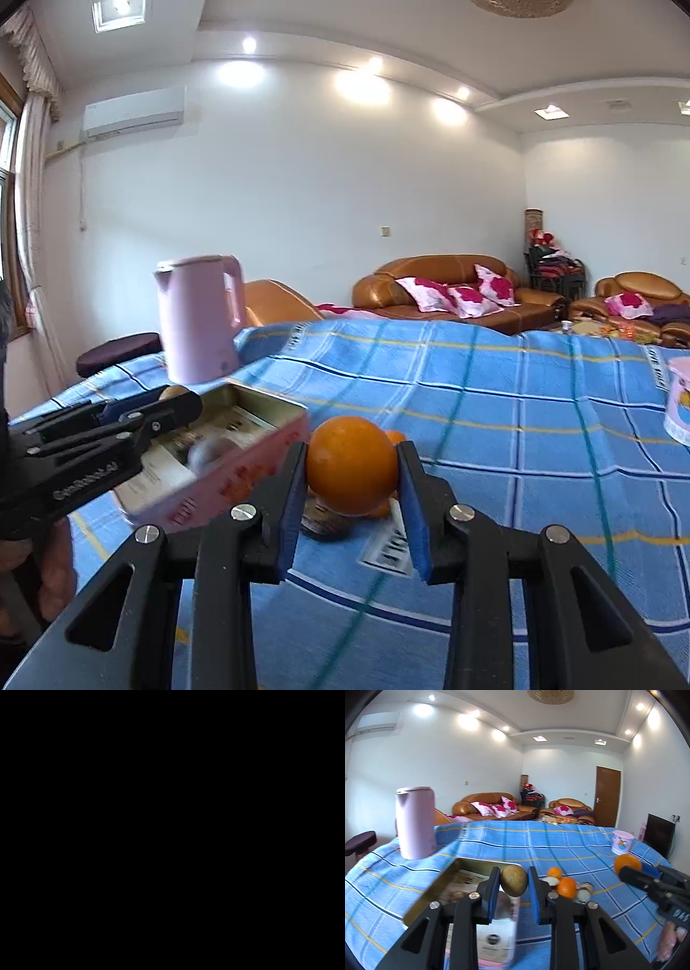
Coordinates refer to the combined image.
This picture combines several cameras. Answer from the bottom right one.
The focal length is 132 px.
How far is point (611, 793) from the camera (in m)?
3.219
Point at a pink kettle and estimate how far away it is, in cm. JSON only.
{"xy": [415, 823], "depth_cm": 29.9}
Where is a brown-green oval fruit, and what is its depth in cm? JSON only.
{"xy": [514, 881], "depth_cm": 10.6}
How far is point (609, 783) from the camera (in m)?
3.162
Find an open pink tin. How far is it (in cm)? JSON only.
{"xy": [440, 883], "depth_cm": 21.3}
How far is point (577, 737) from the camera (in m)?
2.713
